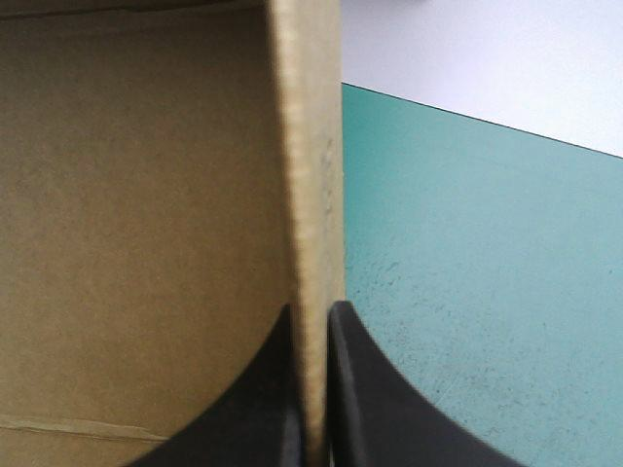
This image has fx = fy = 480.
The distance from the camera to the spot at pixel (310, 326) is four inches.
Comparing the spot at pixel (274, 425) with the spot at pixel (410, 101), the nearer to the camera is the spot at pixel (274, 425).
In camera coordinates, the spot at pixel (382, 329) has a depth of eighteen inches.
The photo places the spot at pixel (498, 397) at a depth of seventeen inches.
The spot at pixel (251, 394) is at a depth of three inches.
